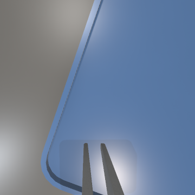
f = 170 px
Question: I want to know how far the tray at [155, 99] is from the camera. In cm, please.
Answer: 15.1

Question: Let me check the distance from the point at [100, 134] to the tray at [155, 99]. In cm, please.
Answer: 5.4

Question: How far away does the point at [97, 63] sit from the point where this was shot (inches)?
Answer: 5.6

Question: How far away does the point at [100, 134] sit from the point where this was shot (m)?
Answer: 0.151

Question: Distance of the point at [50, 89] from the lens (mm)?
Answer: 145

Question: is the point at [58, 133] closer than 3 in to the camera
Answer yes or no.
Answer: No.

